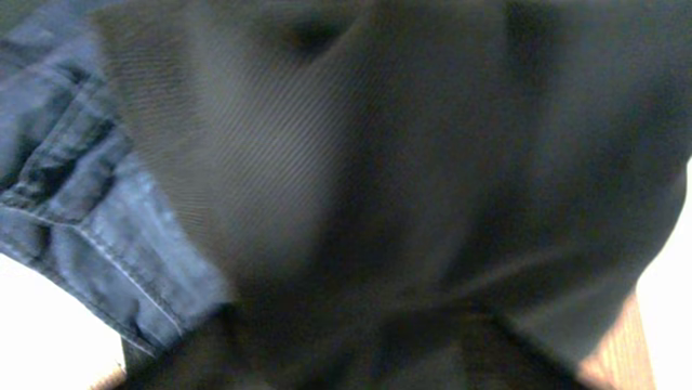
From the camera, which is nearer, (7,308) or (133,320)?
(133,320)

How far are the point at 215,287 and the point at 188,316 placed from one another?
0.063ft

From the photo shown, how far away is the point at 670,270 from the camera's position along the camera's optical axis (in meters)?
0.34

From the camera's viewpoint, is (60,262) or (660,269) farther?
(660,269)

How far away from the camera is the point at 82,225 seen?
5.19 inches

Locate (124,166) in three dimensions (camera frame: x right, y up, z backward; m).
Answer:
(-0.082, 0.011, -0.128)

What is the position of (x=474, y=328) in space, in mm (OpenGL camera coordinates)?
(27, -29, -77)

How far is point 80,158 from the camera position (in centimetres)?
12.0

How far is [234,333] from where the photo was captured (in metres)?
0.09

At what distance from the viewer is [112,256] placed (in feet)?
0.46

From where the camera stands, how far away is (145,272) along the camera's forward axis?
0.14 metres

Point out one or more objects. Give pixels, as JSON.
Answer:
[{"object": "black garment", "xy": [433, 164]}]

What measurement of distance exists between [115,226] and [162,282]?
2.9 centimetres

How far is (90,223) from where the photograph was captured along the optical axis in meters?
0.13

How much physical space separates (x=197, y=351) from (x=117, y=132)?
0.09 m

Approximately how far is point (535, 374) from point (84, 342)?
239 millimetres

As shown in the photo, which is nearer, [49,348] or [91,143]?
[91,143]

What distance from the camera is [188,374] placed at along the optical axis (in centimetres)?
6.2
